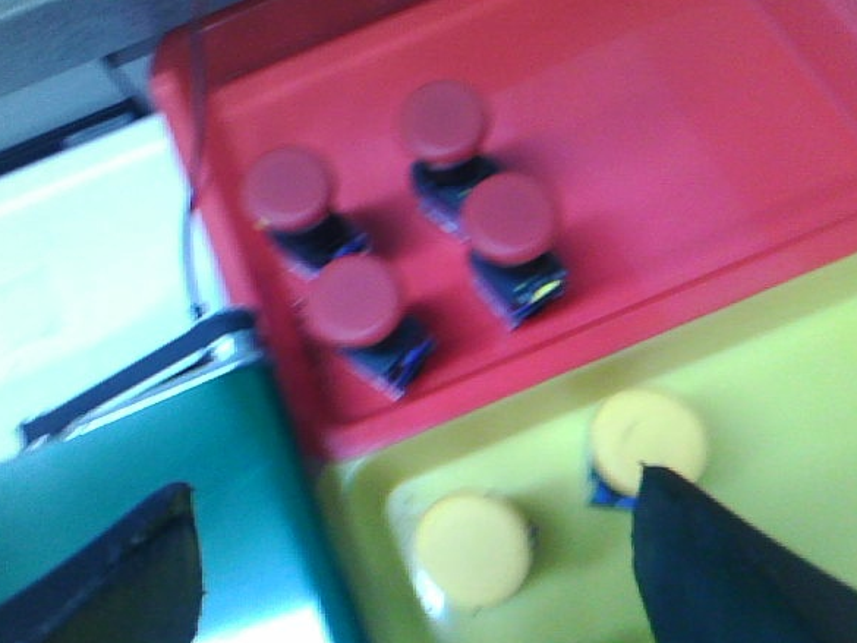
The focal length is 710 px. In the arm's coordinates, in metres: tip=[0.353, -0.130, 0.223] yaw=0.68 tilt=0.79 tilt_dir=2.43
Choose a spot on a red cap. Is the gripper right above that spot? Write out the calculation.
Red cap: at (352, 309)
Going straight down, the gripper lands at: (493, 587)
Offset right in the image ≈ -0.045 m
Offset up in the image ≈ 0.098 m
Image right, in the arm's axes = (cos(yaw), sin(yaw)) = (cos(0.68), sin(0.68)) = (0.778, 0.629)
Image up, in the arm's axes = (-sin(yaw), cos(yaw)) = (-0.629, 0.778)
Move = offset right × image right + offset up × image up = -0.045 × (0.778, 0.629) + 0.098 × (-0.629, 0.778) = (-0.097, 0.048) m
Target = tip + move = (0.353, -0.130) + (-0.097, 0.048) = (0.256, -0.082) m
Length of the move = √((-0.097)² + 0.048²) = 0.108 m
Lined up (within 0.02 m)? 0.108 ≥ 0.02, so no
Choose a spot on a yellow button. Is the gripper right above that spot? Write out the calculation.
Yellow button: at (642, 426)
Going straight down, the gripper lands at: (493, 587)
Offset right in the image ≈ 0.053 m
Offset up in the image ≈ 0.048 m
Image right, in the arm's axes = (cos(yaw), sin(yaw)) = (cos(0.68), sin(0.68)) = (0.778, 0.629)
Image up, in the arm's axes = (-sin(yaw), cos(yaw)) = (-0.629, 0.778)
Move = offset right × image right + offset up × image up = 0.053 × (0.778, 0.629) + 0.048 × (-0.629, 0.778) = (0.011, 0.071) m
Target = tip + move = (0.353, -0.130) + (0.011, 0.071) = (0.364, -0.059) m
Length of the move = √(0.011² + 0.071²) = 0.072 m
Lined up (within 0.02 m)? 0.072 ≥ 0.02, so no
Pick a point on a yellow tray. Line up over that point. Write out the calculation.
Yellow tray: at (780, 371)
Going straight down, the gripper lands at: (493, 587)
Offset right in the image ≈ 0.123 m
Offset up in the image ≈ 0.088 m
Image right, in the arm's axes = (cos(yaw), sin(yaw)) = (cos(0.68), sin(0.68)) = (0.778, 0.629)
Image up, in the arm's axes = (-sin(yaw), cos(yaw)) = (-0.629, 0.778)
Move = offset right × image right + offset up × image up = 0.123 × (0.778, 0.629) + 0.088 × (-0.629, 0.778) = (0.040, 0.146) m
Target = tip + move = (0.353, -0.130) + (0.040, 0.146) = (0.393, 0.016) m
Length of the move = √(0.040² + 0.146²) = 0.151 m
Lined up before the move (within 0.02 m)? 0.151 ≥ 0.02, so no
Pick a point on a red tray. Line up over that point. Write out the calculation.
Red tray: at (700, 134)
Going straight down, the gripper lands at: (493, 587)
Offset right in the image ≈ 0.110 m
Offset up in the image ≈ 0.211 m
Image right, in the arm's axes = (cos(yaw), sin(yaw)) = (cos(0.68), sin(0.68)) = (0.778, 0.629)
Image up, in the arm's axes = (-sin(yaw), cos(yaw)) = (-0.629, 0.778)
Move = offset right × image right + offset up × image up = 0.110 × (0.778, 0.629) + 0.211 × (-0.629, 0.778) = (-0.047, 0.233) m
Target = tip + move = (0.353, -0.130) + (-0.047, 0.233) = (0.306, 0.103) m
Length of the move = √((-0.047)² + 0.233²) = 0.238 m
Lined up before the move (within 0.02 m)? 0.238 ≥ 0.02, so no
